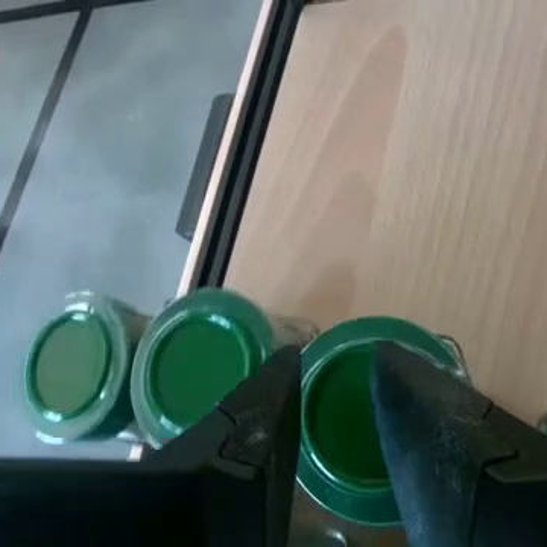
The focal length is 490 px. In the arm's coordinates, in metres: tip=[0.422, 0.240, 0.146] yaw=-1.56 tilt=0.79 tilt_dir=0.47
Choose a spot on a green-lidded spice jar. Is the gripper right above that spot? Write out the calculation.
Green-lidded spice jar: pixel (211, 339)
Going straight down, the gripper lands at: (335, 363)
Gap right in the image: about -0.029 m
Gap up in the image: about 0.007 m
Image right, in the arm's axes = (cos(yaw), sin(yaw)) = (cos(-1.56), sin(-1.56)) = (0.011, -1.000)
Image up, in the arm's axes = (-sin(yaw), cos(yaw)) = (1.000, 0.011)
Move = gap right * image right + gap up * image up = -0.029 * (0.011, -1.000) + 0.007 * (1.000, 0.011) = (0.007, 0.029) m
Target = tip + move = (0.422, 0.240) + (0.007, 0.029) = (0.429, 0.269) m
Length of the move = sqrt(0.007^2 + 0.029^2) = 0.030 m
Lined up (within 0.02 m)? 0.030 >= 0.02, so no
